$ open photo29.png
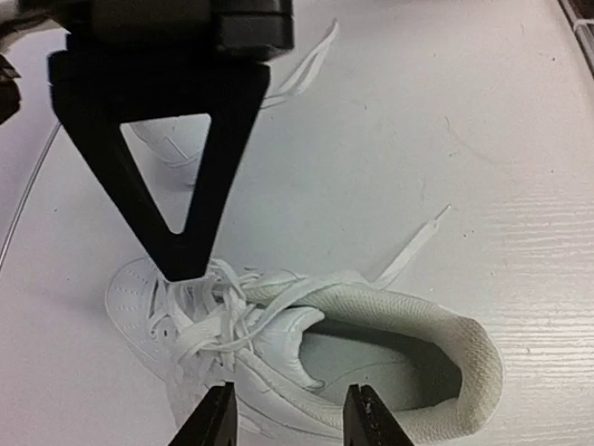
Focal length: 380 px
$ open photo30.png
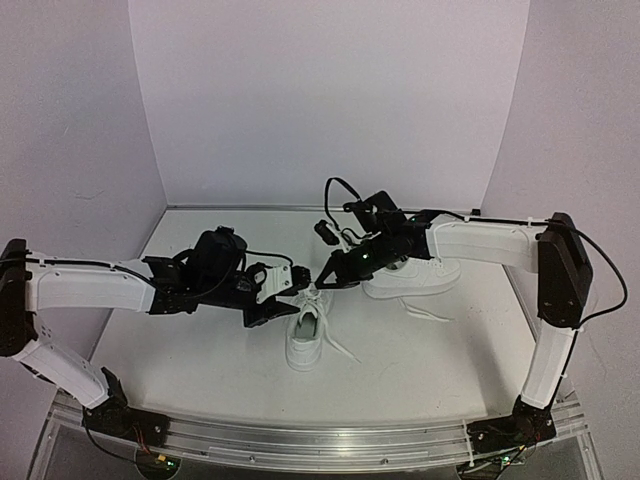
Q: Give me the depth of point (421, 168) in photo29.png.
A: 28.0 centimeters, roughly.
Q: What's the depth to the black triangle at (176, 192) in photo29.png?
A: Approximately 35.5 centimeters.
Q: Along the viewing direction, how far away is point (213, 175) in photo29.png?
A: Depth: 12.1 centimeters.
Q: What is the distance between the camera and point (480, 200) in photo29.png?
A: Looks like 25.3 centimeters.
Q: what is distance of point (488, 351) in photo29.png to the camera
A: Maybe 11.9 centimeters.
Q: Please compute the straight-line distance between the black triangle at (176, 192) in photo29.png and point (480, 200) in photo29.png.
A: Best guess: 27.1 centimeters.
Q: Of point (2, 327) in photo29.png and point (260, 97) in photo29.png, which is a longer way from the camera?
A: It would be point (2, 327) in photo29.png.
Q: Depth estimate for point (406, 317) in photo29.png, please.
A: That's 15.9 centimeters.
